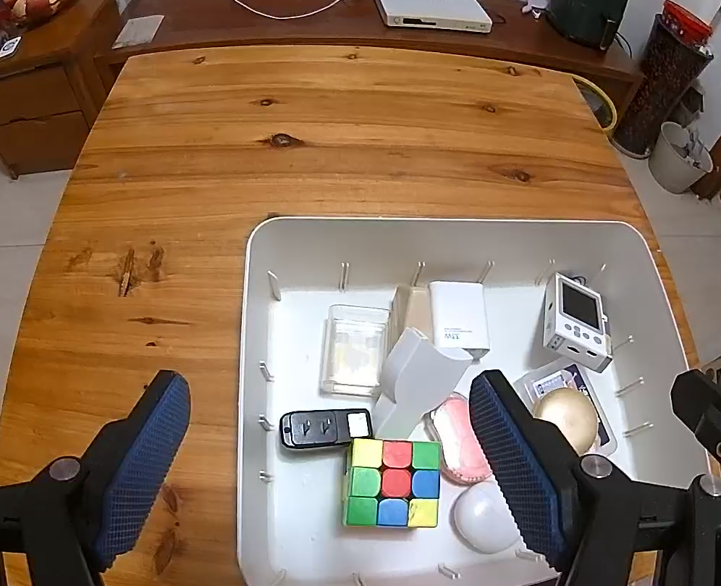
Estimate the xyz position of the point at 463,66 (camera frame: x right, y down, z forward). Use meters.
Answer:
(0.143, -0.299, 0.529)

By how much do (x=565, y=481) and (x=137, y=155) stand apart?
46.2 cm

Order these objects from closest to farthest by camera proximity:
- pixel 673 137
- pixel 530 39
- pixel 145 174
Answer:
pixel 145 174
pixel 530 39
pixel 673 137

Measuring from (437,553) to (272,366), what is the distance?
7.10 inches

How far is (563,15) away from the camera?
111.3 cm

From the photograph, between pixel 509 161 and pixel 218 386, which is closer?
pixel 218 386

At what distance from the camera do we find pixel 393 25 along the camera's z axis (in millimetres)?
1044

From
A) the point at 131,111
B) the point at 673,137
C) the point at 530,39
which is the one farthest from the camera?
the point at 673,137

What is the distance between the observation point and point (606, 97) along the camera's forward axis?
3.660 ft

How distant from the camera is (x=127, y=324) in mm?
321

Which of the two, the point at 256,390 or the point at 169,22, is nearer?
the point at 256,390

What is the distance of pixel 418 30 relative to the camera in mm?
1058

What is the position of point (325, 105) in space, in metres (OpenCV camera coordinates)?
(-0.037, -0.207, 0.461)

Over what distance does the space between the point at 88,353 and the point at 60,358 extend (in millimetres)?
28

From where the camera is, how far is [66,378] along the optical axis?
0.293m

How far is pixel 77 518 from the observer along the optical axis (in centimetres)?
6.1

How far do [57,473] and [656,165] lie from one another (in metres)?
1.858

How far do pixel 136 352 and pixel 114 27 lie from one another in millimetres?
1210

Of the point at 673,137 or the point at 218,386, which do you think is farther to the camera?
the point at 673,137

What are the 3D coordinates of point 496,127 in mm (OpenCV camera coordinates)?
(160, -187, 474)

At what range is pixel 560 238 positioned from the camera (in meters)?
0.324

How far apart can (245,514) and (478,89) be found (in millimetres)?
521

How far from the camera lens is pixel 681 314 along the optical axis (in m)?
0.380
